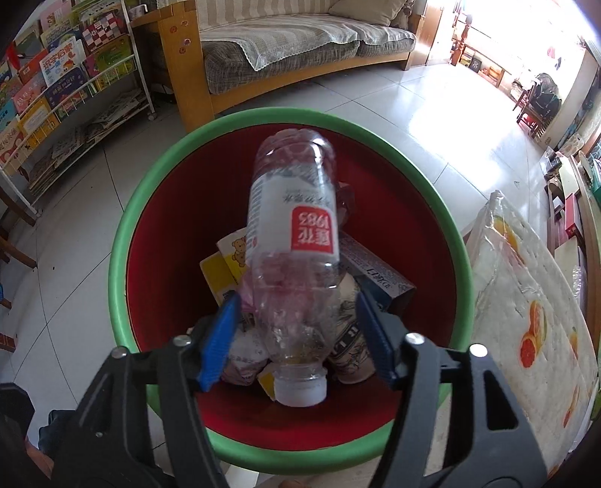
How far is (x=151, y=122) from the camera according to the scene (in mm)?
917

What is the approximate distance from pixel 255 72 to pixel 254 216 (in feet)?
2.597

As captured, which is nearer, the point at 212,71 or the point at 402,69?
the point at 212,71

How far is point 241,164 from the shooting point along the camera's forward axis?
198 millimetres

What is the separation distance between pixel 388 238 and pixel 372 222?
0.075ft

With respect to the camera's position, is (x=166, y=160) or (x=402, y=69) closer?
(x=166, y=160)

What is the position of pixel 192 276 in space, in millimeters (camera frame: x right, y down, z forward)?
(-105, 40, 210)

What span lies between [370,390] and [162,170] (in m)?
0.224

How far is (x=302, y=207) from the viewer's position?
123 mm

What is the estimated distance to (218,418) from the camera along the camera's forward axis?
10.4cm

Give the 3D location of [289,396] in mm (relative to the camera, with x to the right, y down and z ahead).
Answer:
(-5, 88, 105)

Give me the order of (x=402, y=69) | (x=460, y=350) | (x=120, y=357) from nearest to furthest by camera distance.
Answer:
1. (x=120, y=357)
2. (x=460, y=350)
3. (x=402, y=69)

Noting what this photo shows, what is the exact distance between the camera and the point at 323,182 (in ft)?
0.438

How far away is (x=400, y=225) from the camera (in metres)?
0.186

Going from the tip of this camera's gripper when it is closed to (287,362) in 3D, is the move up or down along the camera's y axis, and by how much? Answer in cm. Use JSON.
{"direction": "down", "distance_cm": 3.2}

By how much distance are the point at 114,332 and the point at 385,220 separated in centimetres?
22.4

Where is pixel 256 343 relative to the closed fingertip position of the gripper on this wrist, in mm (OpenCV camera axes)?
(-31, 39, 18)

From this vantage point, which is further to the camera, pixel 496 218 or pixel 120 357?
pixel 496 218

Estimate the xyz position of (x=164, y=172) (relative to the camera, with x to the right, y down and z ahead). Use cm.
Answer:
(-9.9, -4.7, 14.5)

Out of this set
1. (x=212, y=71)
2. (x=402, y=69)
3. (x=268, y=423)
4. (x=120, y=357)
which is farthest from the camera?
(x=402, y=69)

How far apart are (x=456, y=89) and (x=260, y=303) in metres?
2.538

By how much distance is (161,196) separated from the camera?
0.150 m

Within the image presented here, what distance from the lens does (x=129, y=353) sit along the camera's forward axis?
62 mm

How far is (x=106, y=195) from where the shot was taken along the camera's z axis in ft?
2.280

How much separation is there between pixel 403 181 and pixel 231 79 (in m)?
0.740

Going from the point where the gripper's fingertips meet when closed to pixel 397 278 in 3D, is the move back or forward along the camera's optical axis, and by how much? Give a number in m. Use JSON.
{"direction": "forward", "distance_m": 0.046}

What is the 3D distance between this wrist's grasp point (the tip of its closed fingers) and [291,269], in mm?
24
